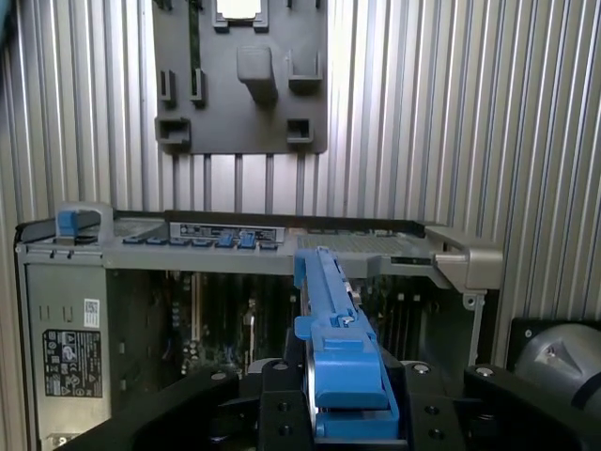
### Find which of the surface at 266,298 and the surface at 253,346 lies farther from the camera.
the surface at 266,298

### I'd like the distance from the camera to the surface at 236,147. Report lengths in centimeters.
approximately 46.4 cm

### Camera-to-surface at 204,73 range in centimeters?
approximately 44.7 cm

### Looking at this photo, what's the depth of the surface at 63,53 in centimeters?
approximately 44.8 cm

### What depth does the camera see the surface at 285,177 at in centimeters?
approximately 47.5 cm

